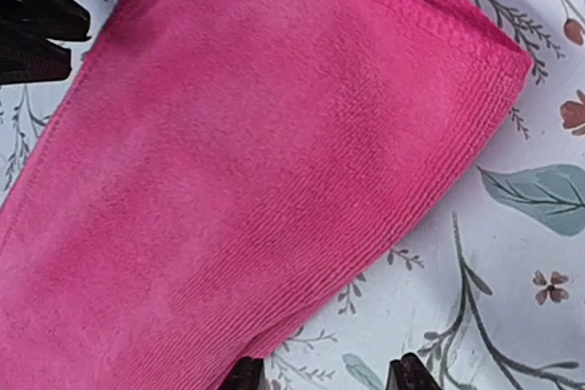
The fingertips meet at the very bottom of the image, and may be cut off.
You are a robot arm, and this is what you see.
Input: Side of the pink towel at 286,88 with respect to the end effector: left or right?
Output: left
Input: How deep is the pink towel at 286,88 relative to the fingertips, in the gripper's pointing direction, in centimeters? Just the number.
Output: 6.7
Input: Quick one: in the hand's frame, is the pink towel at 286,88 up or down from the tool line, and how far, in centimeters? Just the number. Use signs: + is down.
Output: -4.4
